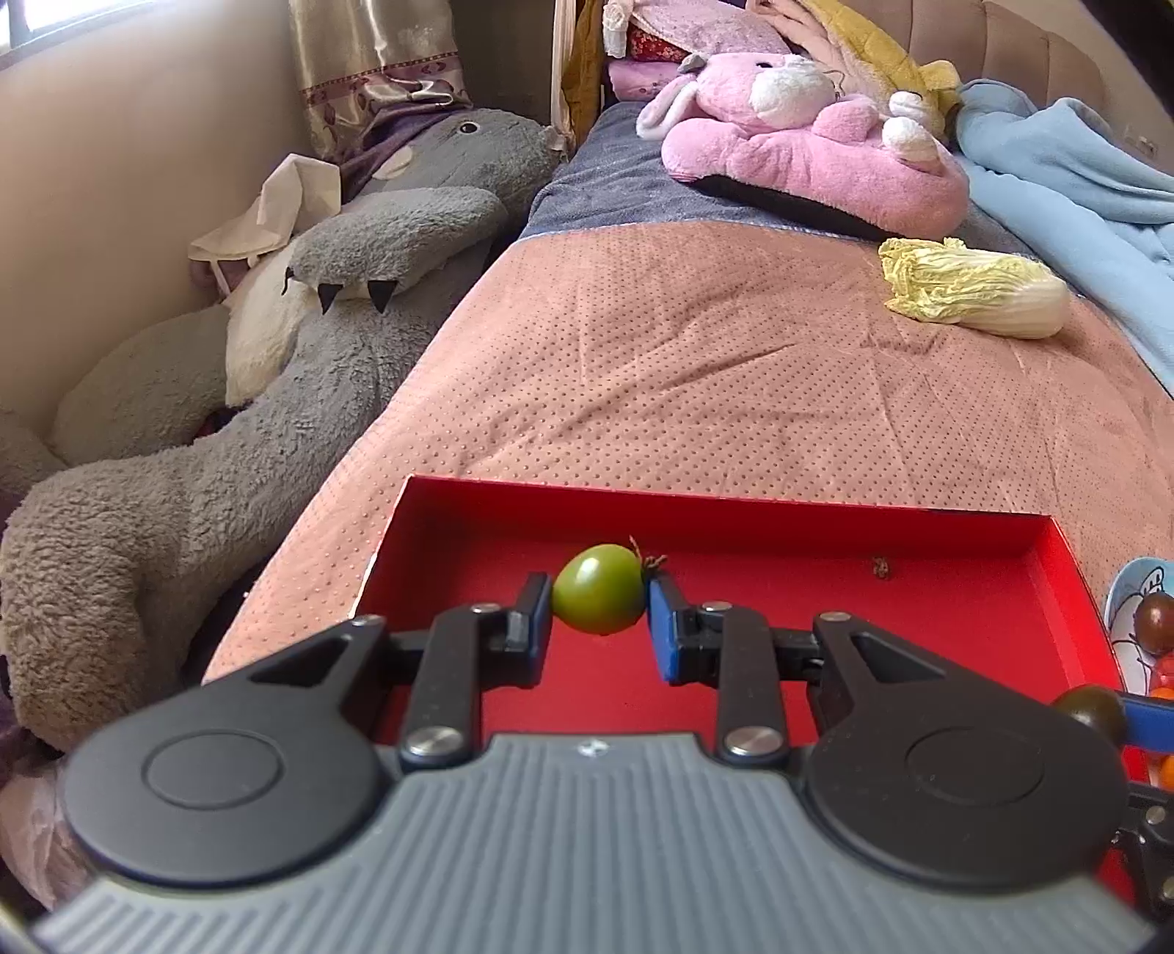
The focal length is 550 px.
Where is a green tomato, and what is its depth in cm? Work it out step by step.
Position in the image: (596, 594)
Endpoints: (598, 545), (598, 634)
Size in the image = 634 - 545 = 89 px
Actual size: about 2.5 cm
Depth = focal length * actual size / size in the image = 550 * 2.5 / 89 = 15.4 cm
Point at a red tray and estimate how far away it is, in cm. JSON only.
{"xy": [988, 591], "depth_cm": 22.5}
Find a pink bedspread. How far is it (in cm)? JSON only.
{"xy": [682, 356], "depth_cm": 33.9}
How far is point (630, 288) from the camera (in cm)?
38.9
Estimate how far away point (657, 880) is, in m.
0.04
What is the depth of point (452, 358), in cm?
35.2
